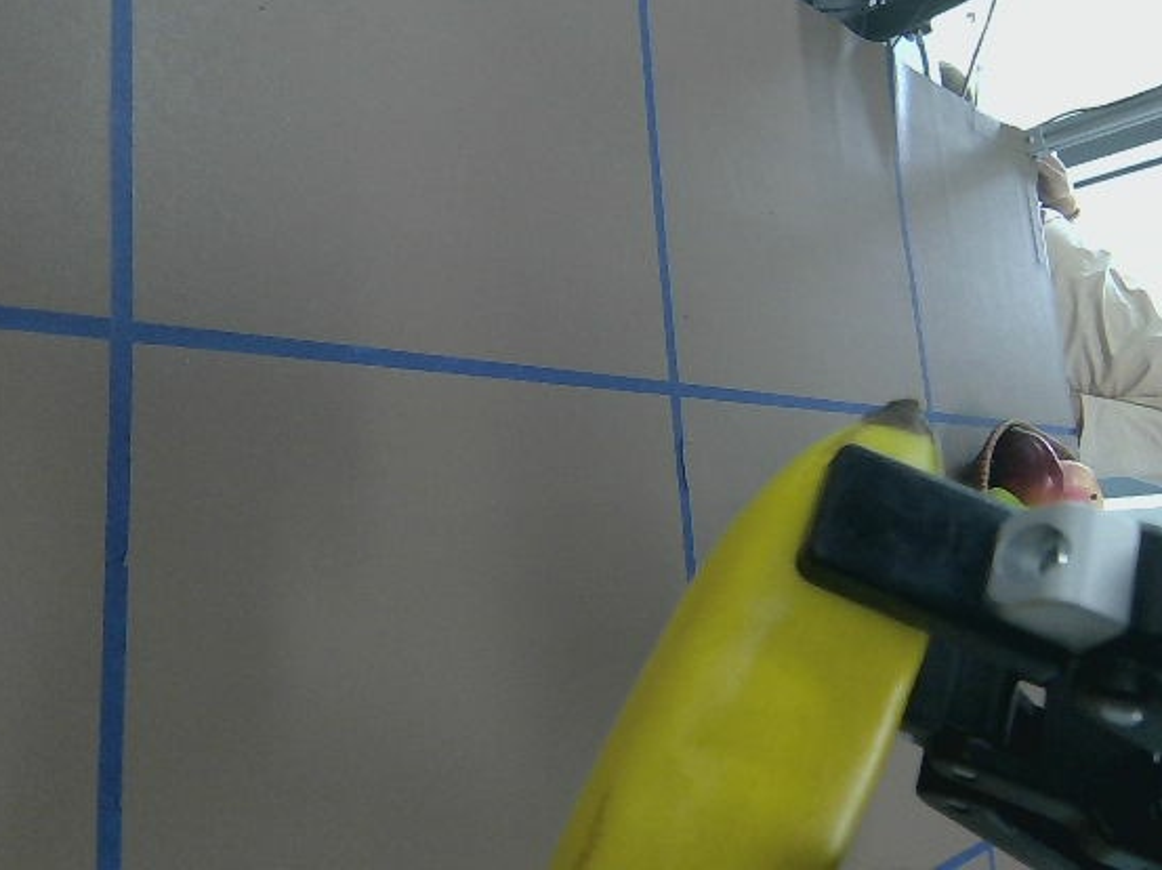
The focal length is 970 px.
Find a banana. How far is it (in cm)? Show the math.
Position in the image: (751, 738)
Edge pixels: (677, 610), (902, 711)
Size in the image = √((902 − 677)² + (711 − 610)²) = 247 px
True size ≈ 4.6 cm
Depth = focal length × true size ÷ size in the image = 970 × 4.6 ÷ 247 = 18.1 cm
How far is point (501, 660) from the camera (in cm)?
55.7
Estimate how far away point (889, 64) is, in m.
1.054
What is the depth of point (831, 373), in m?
0.856
